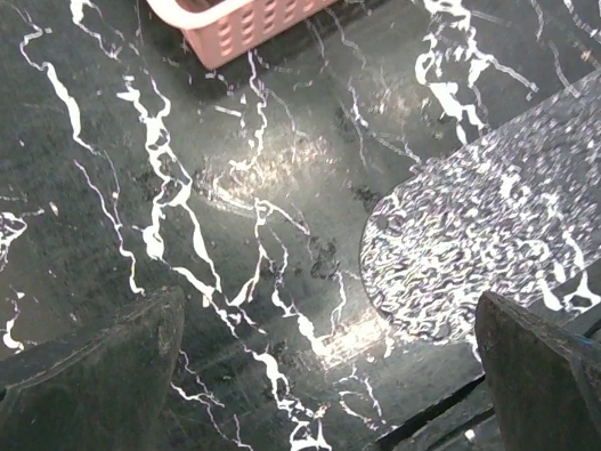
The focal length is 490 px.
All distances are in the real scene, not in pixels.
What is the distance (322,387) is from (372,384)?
0.111 feet

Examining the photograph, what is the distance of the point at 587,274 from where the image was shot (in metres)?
0.339

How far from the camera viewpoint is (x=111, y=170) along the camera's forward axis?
12.61 inches

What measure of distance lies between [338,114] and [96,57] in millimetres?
158

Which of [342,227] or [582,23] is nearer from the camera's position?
[342,227]

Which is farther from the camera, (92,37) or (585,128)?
(585,128)

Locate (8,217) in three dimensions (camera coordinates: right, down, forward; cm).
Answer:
(-17.9, -0.5, 31.4)

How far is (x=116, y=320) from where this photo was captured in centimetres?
11.5

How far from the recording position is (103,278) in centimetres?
31.6

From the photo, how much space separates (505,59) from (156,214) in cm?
26.3

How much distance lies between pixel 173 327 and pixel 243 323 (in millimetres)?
180

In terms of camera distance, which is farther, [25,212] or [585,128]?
[585,128]

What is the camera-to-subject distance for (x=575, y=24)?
35.1cm

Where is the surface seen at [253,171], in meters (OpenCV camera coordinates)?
(-0.030, -0.035, 0.327)

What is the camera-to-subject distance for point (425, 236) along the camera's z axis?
33.2cm

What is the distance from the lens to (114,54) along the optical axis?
0.325 metres

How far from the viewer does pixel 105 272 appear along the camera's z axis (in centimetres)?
31.6
